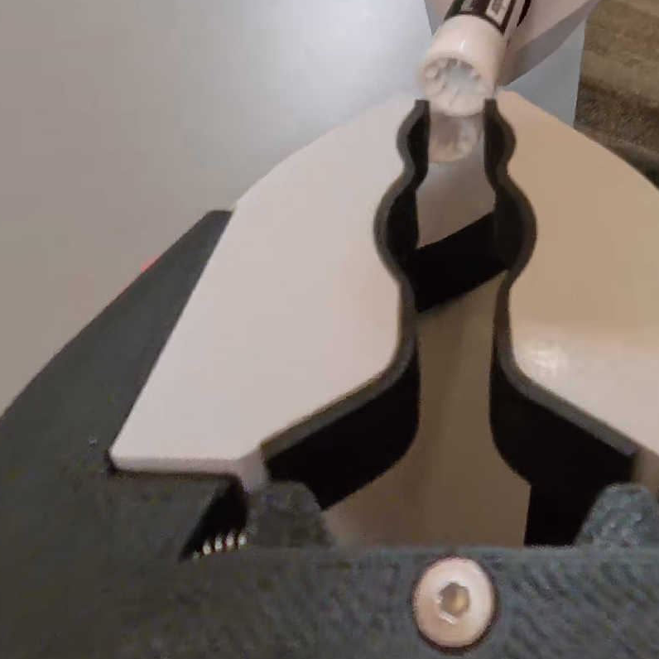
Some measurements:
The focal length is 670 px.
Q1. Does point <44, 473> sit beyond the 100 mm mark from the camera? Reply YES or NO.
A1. NO.

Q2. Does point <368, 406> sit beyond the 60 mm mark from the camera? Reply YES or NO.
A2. YES.

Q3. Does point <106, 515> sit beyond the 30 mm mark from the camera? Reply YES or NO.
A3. YES.

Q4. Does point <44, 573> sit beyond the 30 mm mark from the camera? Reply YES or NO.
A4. YES.

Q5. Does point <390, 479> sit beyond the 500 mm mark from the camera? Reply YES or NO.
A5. NO.

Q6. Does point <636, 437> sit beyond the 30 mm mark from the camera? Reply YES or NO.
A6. YES.

